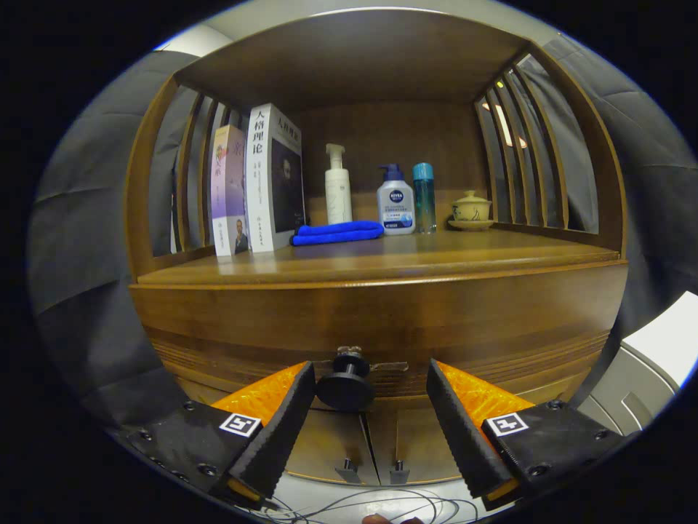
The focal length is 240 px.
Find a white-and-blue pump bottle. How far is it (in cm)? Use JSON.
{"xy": [395, 202], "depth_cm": 37.4}
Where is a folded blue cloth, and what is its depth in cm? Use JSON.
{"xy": [337, 233], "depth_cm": 34.2}
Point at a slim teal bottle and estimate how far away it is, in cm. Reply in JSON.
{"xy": [424, 195], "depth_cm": 38.4}
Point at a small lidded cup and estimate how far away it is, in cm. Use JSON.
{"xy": [471, 207], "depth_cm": 38.6}
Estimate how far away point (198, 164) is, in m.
0.268
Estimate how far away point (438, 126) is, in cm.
43.7
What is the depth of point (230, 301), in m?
0.154
